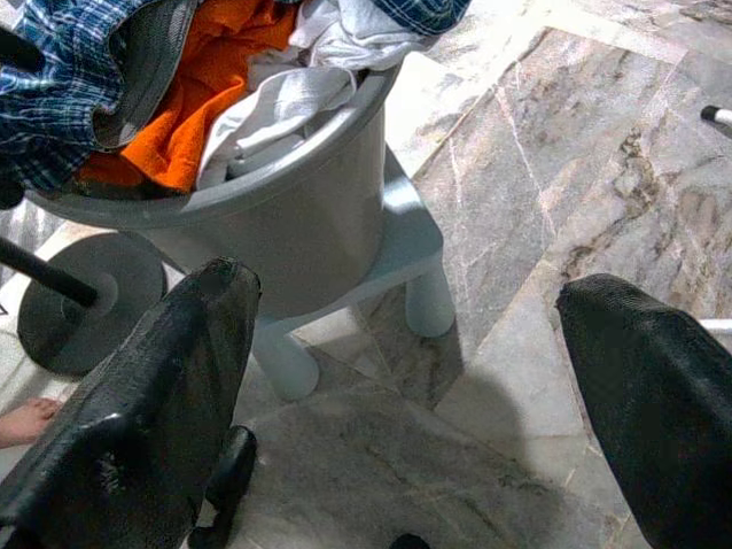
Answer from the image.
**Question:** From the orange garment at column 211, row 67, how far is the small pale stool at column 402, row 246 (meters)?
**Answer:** The direct distance between the orange garment at column 211, row 67 and the small pale stool at column 402, row 246 works out to 0.358 meters.

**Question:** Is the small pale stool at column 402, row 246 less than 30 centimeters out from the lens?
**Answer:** nope

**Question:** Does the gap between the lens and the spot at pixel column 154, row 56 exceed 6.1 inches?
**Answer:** yep

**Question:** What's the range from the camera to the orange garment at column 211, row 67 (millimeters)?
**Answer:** Along the camera's viewing axis, the orange garment at column 211, row 67 is 307 millimeters out.

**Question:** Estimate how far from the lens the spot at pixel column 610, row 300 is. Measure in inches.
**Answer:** Along the camera's viewing axis, the spot at pixel column 610, row 300 is 3.3 inches out.

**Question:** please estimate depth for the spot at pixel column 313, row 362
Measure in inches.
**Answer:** Relative to the camera, the spot at pixel column 313, row 362 sits at a depth of 32.1 inches.

